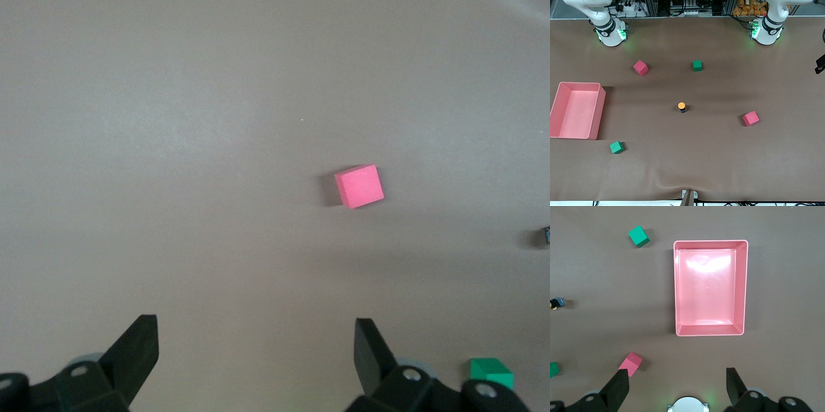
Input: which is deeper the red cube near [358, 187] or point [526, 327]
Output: point [526, 327]
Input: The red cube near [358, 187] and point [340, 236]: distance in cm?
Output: 11.3 cm
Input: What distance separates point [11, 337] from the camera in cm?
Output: 65.3 cm
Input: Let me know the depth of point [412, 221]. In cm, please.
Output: 62.0 cm
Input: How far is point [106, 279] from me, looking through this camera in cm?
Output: 63.8 cm
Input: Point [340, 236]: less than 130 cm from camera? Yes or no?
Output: yes
